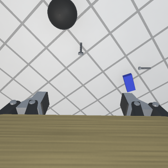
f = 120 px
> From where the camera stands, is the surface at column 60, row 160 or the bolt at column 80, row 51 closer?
The surface at column 60, row 160
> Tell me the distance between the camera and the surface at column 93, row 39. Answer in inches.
8.6 inches
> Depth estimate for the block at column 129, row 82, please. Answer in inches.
10.0 inches
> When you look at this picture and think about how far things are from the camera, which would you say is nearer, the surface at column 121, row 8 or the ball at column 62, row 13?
The ball at column 62, row 13
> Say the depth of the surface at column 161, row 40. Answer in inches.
8.5 inches
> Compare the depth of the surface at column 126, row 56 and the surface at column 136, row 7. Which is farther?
The surface at column 126, row 56
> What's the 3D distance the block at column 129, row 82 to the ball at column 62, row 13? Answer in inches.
6.9 inches
